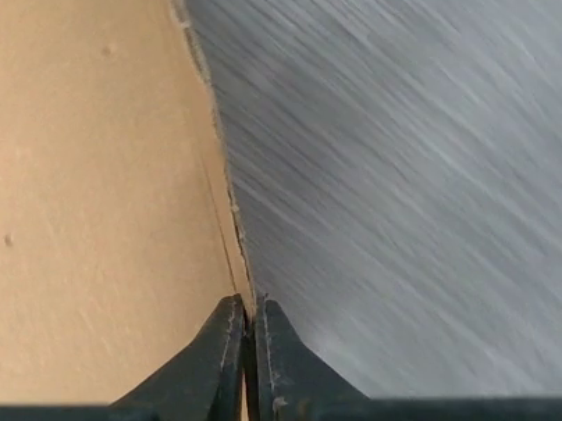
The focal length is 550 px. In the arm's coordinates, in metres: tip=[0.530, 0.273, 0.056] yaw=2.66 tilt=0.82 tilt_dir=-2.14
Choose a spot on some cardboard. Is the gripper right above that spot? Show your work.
Cardboard: at (28, 242)
Spot straight below the gripper: (238, 289)
Gap right in the picture ≈ -0.068 m
Gap up in the picture ≈ 0.015 m
Picture right, in the arm's axes = (cos(yaw), sin(yaw)) = (cos(2.66), sin(2.66)) = (-0.886, 0.463)
Picture up, in the arm's axes = (-sin(yaw), cos(yaw)) = (-0.463, -0.886)
Move = gap right * picture right + gap up * picture up = -0.068 * (-0.886, 0.463) + 0.015 * (-0.463, -0.886) = (0.053, -0.045) m
Target = tip + move = (0.530, 0.273) + (0.053, -0.045) = (0.583, 0.228) m
Distance to move = sqrt(0.053^2 + (-0.045)^2) = 0.070 m
Lined up (within 0.02 m)? 0.070 >= 0.02, so no
